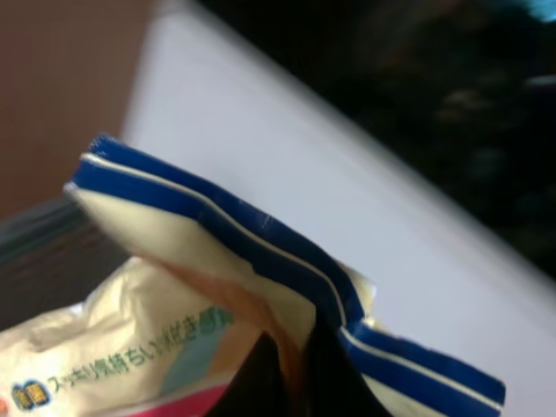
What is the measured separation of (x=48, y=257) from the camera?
1.324 ft

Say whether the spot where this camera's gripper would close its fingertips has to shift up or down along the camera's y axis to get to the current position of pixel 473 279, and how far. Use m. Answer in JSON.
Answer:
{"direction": "down", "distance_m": 0.065}

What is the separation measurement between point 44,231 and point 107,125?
34.8 cm

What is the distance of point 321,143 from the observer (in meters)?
0.548

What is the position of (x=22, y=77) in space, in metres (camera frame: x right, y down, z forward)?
(-0.327, -0.169, 0.492)

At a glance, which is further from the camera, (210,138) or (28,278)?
(210,138)

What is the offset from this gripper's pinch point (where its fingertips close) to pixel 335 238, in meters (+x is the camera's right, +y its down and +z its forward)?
(0.086, 0.012, 0.485)

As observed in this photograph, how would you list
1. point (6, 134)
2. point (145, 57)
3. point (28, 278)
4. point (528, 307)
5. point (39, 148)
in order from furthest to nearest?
point (145, 57) → point (39, 148) → point (6, 134) → point (528, 307) → point (28, 278)

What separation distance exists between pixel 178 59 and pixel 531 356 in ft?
2.269

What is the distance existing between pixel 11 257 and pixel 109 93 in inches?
13.97

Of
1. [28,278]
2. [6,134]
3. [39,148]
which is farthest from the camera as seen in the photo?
[39,148]

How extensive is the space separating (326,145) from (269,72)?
0.138 metres

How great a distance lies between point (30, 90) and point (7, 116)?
0.045 metres

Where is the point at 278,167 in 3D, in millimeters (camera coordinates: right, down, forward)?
(2, -65, 592)

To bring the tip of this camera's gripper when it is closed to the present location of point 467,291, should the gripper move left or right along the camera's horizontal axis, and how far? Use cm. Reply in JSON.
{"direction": "right", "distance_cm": 26.3}

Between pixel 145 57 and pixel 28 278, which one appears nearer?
pixel 28 278

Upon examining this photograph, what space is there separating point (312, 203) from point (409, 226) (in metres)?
0.149

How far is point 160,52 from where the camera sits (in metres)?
0.639

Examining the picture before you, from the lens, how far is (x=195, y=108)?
2.093 feet

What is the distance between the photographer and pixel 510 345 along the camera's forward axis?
507 mm

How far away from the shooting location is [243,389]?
0.067 meters

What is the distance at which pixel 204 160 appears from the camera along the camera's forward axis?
26.01 inches

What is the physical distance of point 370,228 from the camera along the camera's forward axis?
0.551 metres

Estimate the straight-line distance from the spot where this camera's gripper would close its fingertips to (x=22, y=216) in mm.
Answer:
349

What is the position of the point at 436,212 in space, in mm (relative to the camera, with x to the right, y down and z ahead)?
(216, 5, 503)

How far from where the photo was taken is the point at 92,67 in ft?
1.865

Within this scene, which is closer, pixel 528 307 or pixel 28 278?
pixel 28 278
